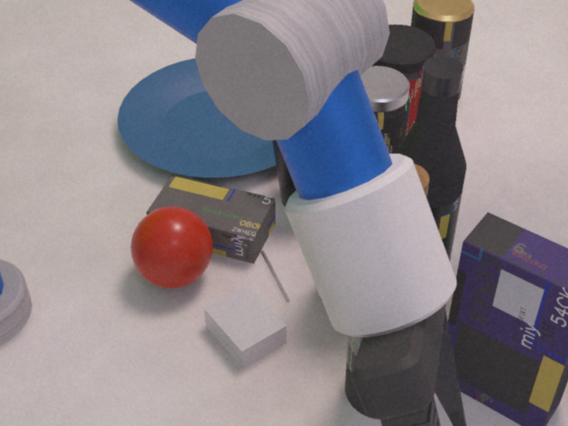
Estimate how far the ball located at (172, 247) lies from the box located at (223, 215) in the physical scene.
8.4 cm
Estimate how far the spot at pixel (63, 415) lies from the spot at pixel (559, 217) in the physical scene.
50.5 cm
Estimate how far the spot at pixel (121, 414) lies from the spot at pixel (173, 106) in the physical scene.
40.9 cm
